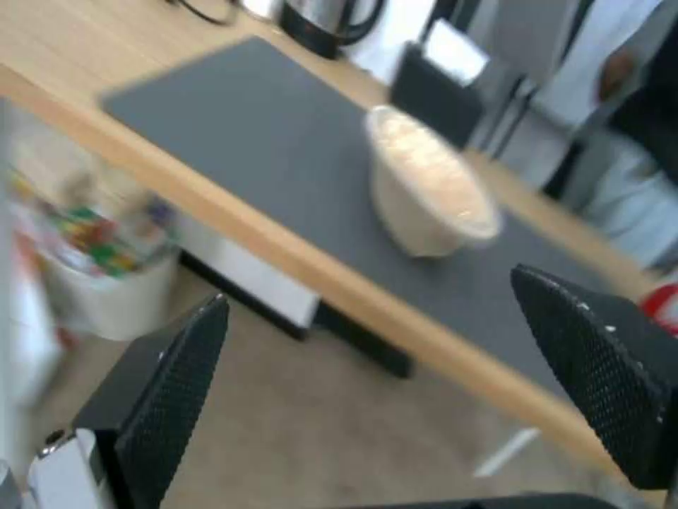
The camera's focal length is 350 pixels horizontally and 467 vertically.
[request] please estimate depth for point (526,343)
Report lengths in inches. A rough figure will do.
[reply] 16
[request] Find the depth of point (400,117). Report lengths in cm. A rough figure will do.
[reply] 46
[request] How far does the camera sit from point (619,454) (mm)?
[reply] 81
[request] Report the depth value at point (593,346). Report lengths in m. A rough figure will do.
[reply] 0.09
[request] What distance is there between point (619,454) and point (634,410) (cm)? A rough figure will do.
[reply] 1
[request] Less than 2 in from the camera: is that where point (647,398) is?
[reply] No
